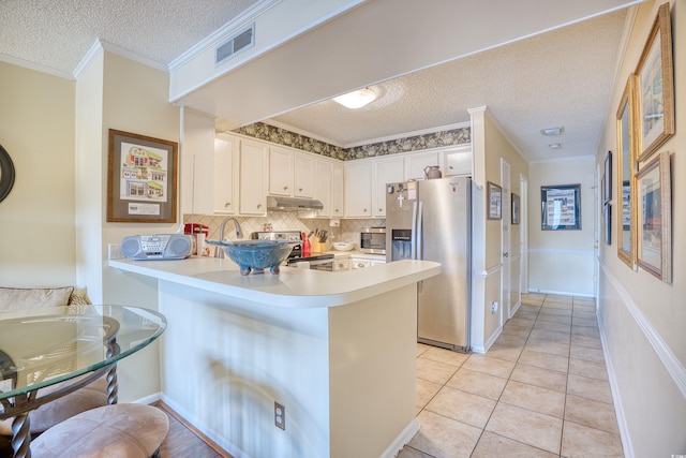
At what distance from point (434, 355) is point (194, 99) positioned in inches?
122

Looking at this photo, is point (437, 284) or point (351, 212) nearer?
point (437, 284)

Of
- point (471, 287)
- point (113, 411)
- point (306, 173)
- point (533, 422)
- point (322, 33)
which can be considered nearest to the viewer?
point (113, 411)

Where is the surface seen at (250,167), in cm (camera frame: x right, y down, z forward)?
(-101, -67, 353)

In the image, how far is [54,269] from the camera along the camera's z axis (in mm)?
2377

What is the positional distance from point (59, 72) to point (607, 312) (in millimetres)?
5076

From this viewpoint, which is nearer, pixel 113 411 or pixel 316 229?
pixel 113 411

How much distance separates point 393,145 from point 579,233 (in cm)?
373

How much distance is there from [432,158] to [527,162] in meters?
2.84

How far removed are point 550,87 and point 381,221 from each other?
2.64m

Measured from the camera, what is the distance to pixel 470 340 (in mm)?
3309

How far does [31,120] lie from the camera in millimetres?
2275

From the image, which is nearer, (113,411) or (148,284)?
(113,411)

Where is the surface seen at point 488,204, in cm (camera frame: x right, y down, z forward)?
(149, -25, 330)

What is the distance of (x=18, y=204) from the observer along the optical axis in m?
2.24

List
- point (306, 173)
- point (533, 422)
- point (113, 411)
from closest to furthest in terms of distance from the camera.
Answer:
1. point (113, 411)
2. point (533, 422)
3. point (306, 173)

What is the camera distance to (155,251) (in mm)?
2082

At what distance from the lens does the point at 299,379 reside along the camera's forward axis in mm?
1441

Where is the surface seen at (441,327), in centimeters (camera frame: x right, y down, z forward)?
(103, 104, 339)

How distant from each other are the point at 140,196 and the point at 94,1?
1.12m

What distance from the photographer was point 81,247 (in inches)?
93.5

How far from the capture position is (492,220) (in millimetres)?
3486

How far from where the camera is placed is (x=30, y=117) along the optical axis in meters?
2.27
